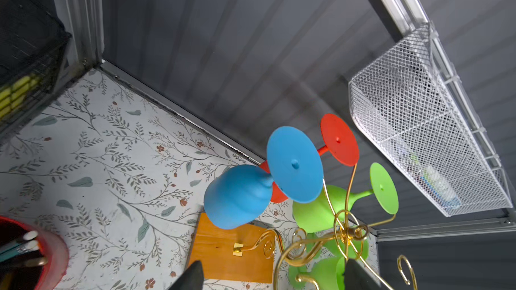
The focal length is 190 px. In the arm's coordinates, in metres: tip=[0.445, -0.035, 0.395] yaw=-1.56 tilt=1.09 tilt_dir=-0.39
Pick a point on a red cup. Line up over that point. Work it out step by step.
Red cup: at (50, 272)
Going straight down, the gripper lands at: (150, 273)
Error right in the image ≈ -0.117 m
Error up in the image ≈ 0.002 m
Image right, in the arm's axes = (cos(yaw), sin(yaw)) = (cos(-1.56), sin(-1.56)) = (0.011, -1.000)
Image up, in the arm's axes = (-sin(yaw), cos(yaw)) = (1.000, 0.011)
Move = error right × image right + error up × image up = -0.117 × (0.011, -1.000) + 0.002 × (1.000, 0.011) = (0.001, 0.117) m
New position = tip + move = (0.445, -0.035) + (0.001, 0.117) = (0.446, 0.082) m
Distance to move = √(0.001² + 0.117²) = 0.117 m
Lined up to begin with (within 0.02 m)? 0.117 ≥ 0.02, so no
